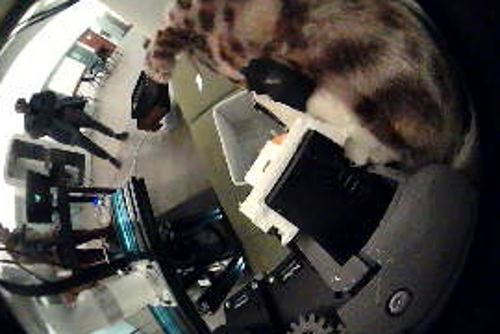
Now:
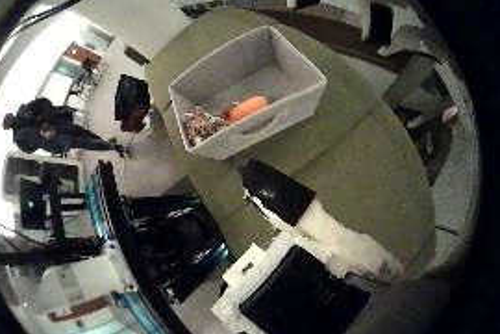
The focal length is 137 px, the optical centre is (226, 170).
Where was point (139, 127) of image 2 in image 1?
[156, 126]
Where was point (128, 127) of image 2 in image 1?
[145, 125]
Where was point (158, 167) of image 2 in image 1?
[172, 170]
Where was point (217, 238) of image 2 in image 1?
[236, 251]
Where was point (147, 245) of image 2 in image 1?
[166, 254]
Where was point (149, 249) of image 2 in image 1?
[167, 257]
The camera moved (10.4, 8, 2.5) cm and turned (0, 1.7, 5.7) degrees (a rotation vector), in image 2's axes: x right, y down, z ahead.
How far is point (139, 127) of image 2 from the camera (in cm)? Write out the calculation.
In image 1: (156, 126)
Lens distortion: too large to triangulate
Depth by eye ≈ 117.4 cm
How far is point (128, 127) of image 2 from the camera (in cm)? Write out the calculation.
In image 1: (145, 125)
Lens distortion: too large to triangulate
Depth by eye ≈ 110.6 cm
